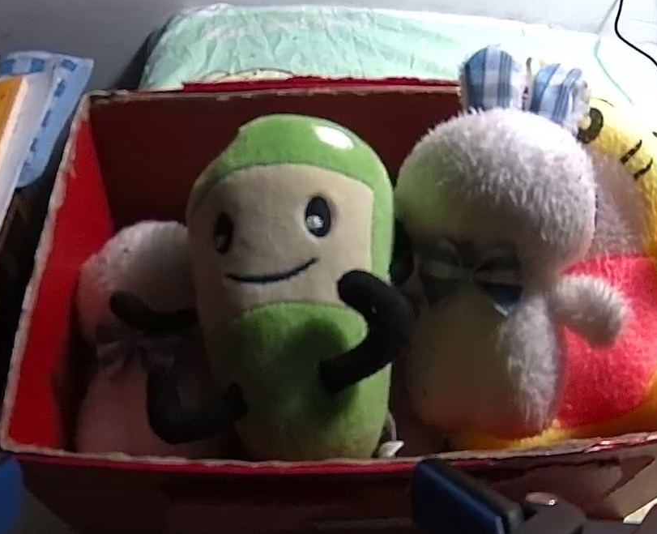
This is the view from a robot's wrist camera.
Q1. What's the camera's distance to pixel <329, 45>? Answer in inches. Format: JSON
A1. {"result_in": 21.6}

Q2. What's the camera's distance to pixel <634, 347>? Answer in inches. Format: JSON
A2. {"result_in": 8.6}

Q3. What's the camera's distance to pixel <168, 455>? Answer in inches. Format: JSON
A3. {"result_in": 8.0}

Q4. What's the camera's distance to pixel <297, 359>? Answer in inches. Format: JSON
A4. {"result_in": 7.2}

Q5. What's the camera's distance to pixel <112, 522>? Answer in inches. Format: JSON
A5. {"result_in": 8.6}

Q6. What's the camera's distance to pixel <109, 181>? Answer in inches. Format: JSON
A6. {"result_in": 12.1}

